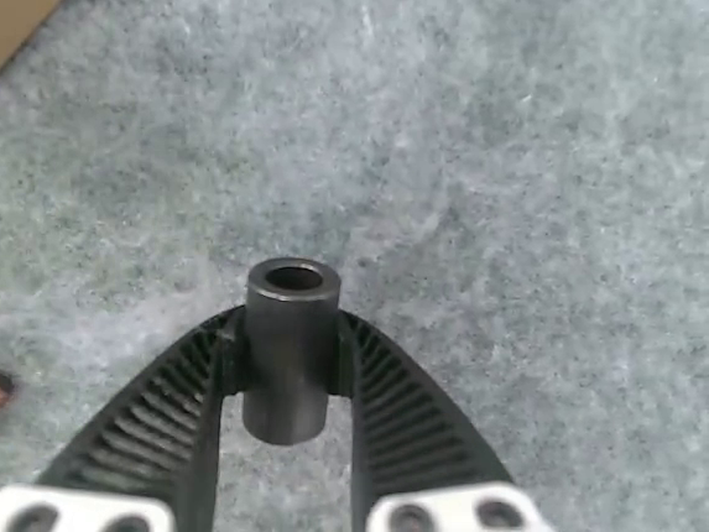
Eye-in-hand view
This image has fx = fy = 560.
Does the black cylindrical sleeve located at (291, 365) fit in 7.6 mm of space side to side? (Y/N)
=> N
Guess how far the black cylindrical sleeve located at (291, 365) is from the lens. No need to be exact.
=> 114 mm
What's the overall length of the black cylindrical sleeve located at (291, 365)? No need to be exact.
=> 40 mm
